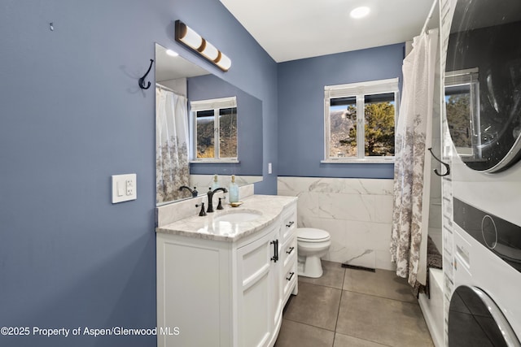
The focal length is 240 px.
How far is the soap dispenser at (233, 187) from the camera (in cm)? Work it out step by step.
Edges: (232, 174), (234, 202)
Actual span ≈ 23.0 cm
Span in the image = √((234 - 232)² + (202 - 174)²) = 28 px
Depth = focal length · actual span / span in the image = 240 · 23.0 / 28 = 197.1 cm
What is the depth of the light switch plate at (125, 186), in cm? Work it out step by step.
Edges: (124, 174), (124, 202)
Actual span ≈ 13.2 cm
Span in the image = 202 - 174 = 28 px
Depth = focal length · actual span / span in the image = 240 · 13.2 / 28 = 113.1 cm
